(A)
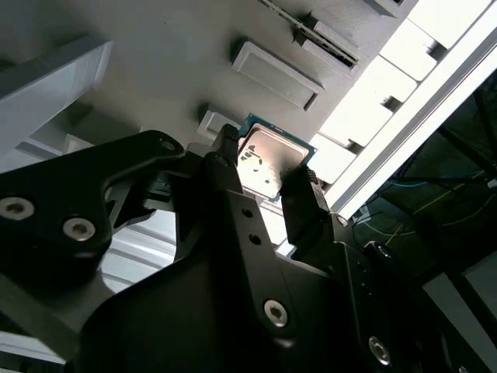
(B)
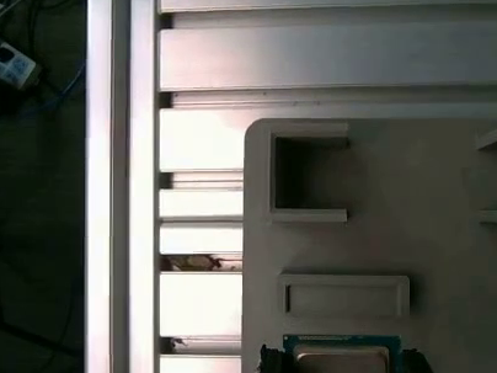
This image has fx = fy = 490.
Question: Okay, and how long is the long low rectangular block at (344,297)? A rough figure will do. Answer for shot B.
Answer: 6 centimetres

